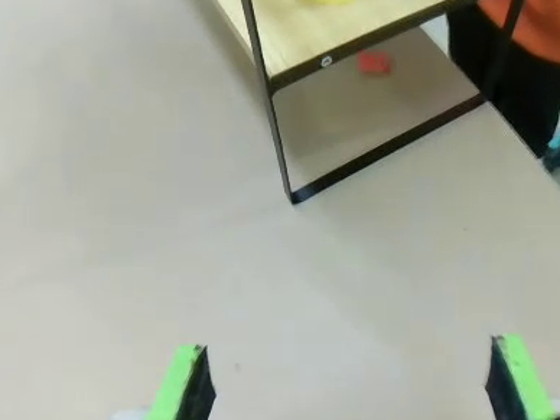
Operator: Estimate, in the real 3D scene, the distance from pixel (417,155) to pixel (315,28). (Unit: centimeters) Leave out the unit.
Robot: 18
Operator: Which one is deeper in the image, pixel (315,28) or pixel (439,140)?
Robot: pixel (439,140)
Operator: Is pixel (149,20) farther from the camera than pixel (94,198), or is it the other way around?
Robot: pixel (149,20)
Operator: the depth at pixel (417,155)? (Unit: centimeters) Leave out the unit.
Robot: 43
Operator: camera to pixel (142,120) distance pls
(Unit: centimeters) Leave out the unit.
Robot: 48
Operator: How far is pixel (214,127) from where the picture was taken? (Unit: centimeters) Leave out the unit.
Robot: 47
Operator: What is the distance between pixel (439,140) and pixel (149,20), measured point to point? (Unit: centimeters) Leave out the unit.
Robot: 34
